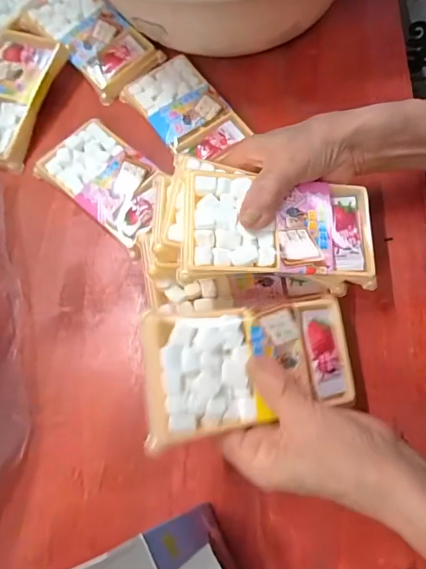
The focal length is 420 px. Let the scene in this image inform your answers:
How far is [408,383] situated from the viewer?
0.964 ft

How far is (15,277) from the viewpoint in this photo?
370 millimetres

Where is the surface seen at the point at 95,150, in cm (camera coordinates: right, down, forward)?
(-10.3, -12.2, 39.2)

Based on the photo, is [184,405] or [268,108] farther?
[268,108]

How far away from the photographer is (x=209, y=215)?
10.61 inches

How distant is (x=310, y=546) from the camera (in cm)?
27.4

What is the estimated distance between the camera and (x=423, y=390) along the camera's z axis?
29.0 centimetres

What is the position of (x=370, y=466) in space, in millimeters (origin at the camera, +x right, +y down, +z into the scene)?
(81, 92, 206)

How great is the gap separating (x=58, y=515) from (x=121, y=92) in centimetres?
36.0

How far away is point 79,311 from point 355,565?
0.269m

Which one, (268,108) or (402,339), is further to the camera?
(268,108)

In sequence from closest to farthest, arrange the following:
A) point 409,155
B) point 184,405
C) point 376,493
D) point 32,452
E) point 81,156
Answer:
1. point 376,493
2. point 184,405
3. point 409,155
4. point 32,452
5. point 81,156

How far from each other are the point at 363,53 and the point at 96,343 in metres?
0.366

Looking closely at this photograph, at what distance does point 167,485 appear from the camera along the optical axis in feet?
0.987

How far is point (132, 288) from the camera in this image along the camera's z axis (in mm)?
354

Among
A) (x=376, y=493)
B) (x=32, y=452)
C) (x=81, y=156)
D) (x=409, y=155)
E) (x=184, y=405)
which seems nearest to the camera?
(x=376, y=493)

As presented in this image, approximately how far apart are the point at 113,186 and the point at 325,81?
22.7cm

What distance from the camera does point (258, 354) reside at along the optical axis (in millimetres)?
252

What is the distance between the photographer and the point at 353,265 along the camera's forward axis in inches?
10.77

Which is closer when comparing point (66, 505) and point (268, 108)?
point (66, 505)

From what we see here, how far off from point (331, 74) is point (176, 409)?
0.345 m

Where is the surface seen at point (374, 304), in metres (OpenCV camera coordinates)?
(0.128, 0.015, 0.313)

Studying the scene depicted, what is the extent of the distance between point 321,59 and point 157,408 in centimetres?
36.1
